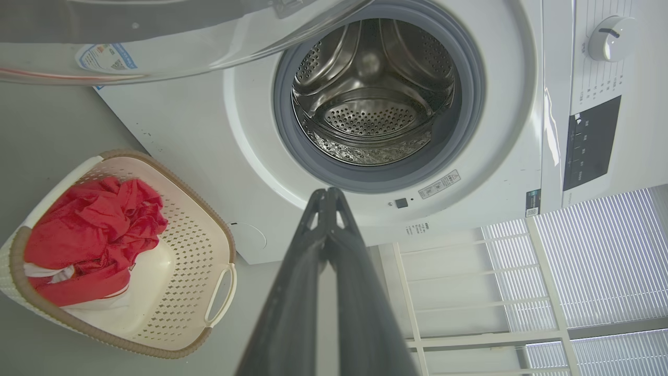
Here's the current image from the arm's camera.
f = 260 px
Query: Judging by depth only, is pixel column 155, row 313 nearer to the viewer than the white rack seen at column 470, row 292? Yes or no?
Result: yes
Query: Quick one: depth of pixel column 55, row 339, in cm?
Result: 35 centimeters
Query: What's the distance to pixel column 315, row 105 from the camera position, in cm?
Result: 87 centimeters
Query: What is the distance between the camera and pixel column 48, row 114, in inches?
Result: 16 inches
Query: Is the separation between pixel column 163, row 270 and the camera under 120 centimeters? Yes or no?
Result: yes
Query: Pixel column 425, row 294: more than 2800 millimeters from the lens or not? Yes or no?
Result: no
